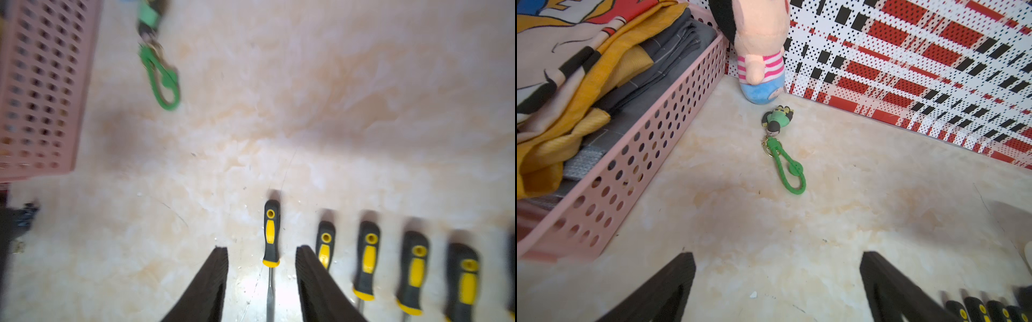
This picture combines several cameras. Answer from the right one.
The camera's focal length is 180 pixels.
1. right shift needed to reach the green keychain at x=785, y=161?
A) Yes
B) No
A
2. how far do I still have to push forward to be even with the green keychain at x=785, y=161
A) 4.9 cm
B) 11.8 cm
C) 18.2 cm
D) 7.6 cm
C
